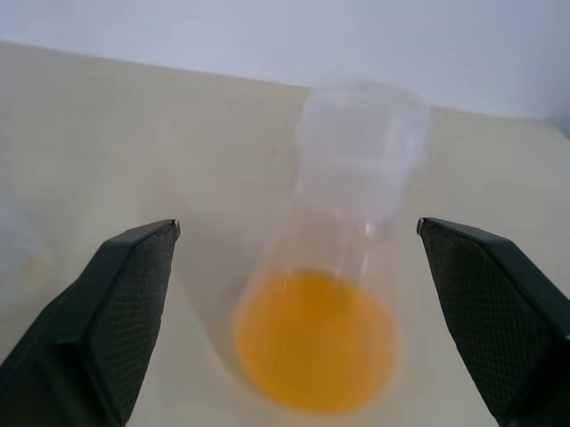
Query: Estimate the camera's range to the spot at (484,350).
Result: roughly 7.3 cm
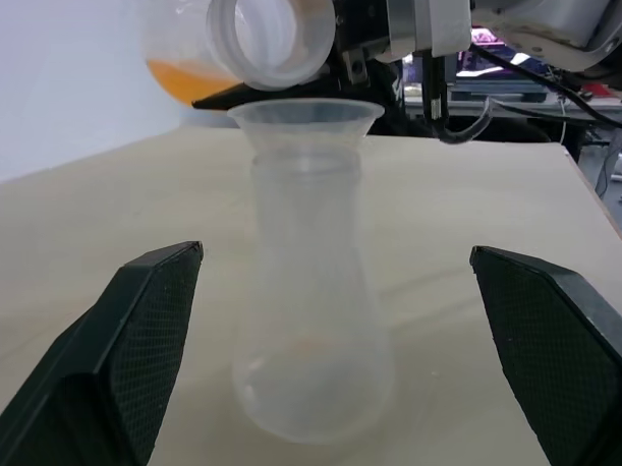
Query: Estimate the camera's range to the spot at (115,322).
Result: roughly 6.2 cm
